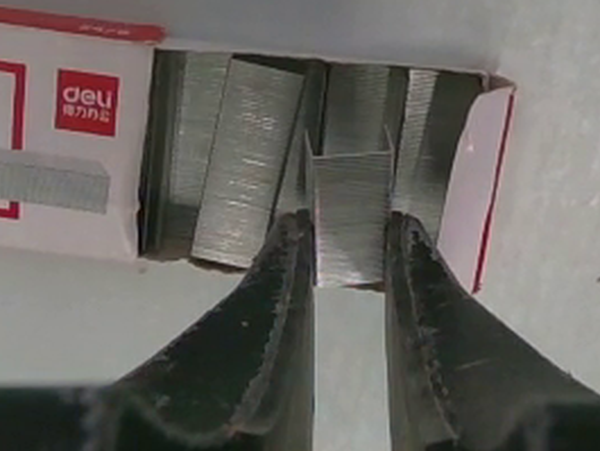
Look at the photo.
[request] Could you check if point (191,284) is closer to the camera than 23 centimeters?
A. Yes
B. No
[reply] A.
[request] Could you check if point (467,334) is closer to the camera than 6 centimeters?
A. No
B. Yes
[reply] A.
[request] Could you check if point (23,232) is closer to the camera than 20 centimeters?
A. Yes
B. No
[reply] A.
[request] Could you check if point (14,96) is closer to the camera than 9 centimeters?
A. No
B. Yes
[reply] A.
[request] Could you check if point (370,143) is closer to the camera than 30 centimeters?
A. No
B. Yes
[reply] B.
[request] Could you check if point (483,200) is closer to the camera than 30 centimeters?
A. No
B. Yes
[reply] B.
